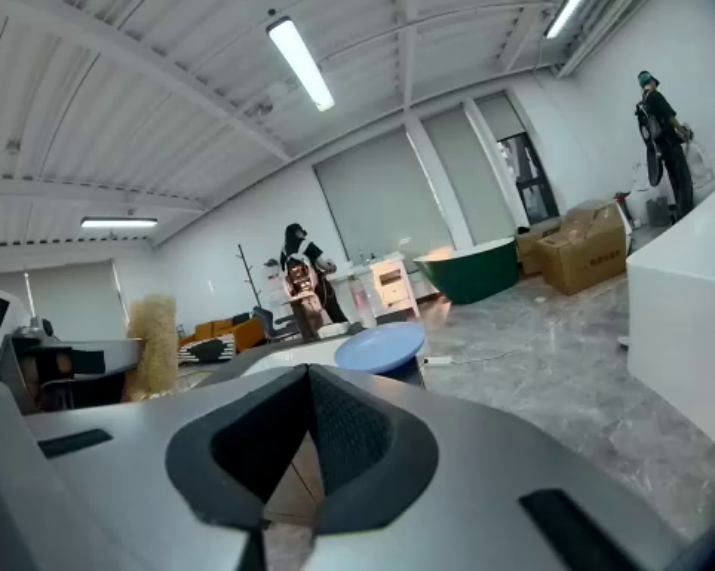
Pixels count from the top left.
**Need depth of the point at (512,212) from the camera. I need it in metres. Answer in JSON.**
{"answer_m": 2.99}

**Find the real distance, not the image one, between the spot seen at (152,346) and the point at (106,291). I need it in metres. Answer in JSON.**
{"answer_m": 5.25}

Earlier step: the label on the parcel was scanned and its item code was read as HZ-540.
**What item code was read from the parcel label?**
The item code read from the parcel label was HZ-540.

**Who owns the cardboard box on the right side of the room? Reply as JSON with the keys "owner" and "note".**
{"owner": null, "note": "The photo can't show who owns the cardboard box."}

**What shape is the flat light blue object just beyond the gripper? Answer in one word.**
Round

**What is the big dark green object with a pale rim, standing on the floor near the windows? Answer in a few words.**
It looks like a bathtub.

